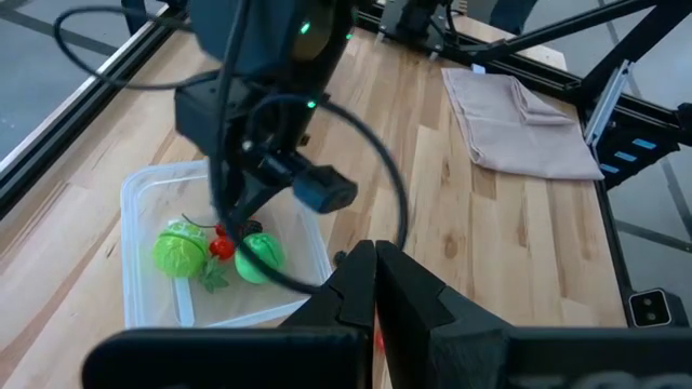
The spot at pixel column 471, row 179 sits 53.8 cm from the camera.
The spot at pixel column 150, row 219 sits 38.2 cm from the camera.
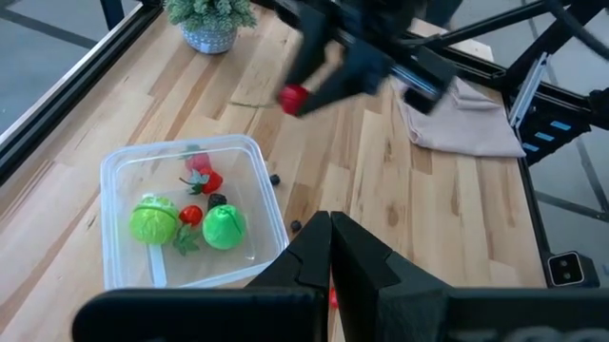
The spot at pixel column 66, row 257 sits 32.8 cm from the camera.
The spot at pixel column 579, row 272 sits 44.3 cm from the camera.
